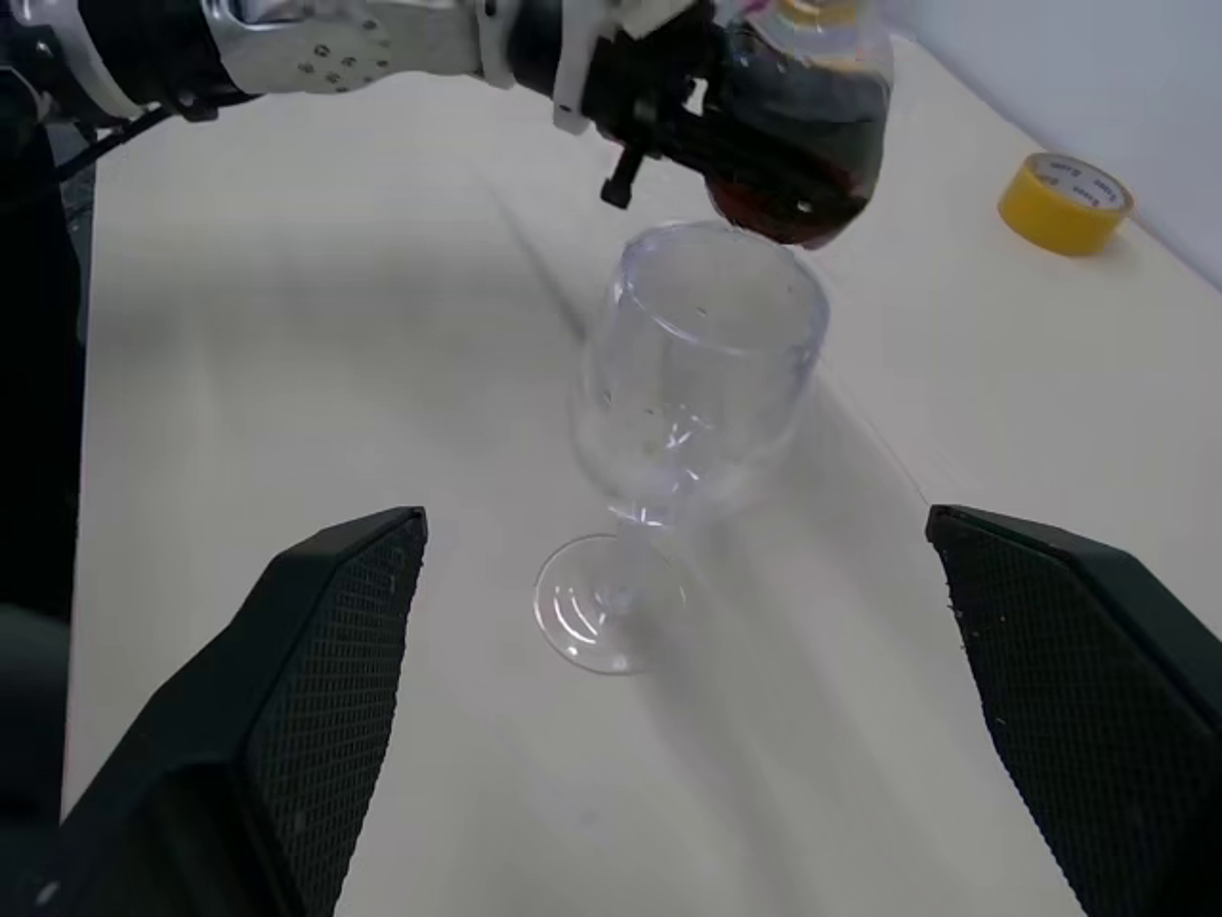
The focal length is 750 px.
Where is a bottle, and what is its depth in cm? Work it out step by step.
Pixel: (808, 75)
Endpoints: (729, 113), (885, 128)
Span in the image = √((885 - 729)² + (128 - 113)²) = 157 px
True span ≈ 6.3 cm
Distance = focal length × true span / span in the image = 750 × 6.3 / 157 = 30.1 cm
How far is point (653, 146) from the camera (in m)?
0.315
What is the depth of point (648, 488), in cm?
22.0
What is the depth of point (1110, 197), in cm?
57.4
